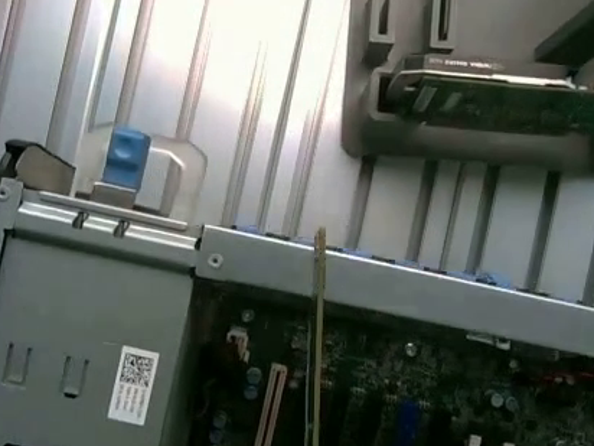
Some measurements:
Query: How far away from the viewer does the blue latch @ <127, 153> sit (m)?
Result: 0.20m
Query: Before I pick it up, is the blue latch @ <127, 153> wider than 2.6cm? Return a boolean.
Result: false
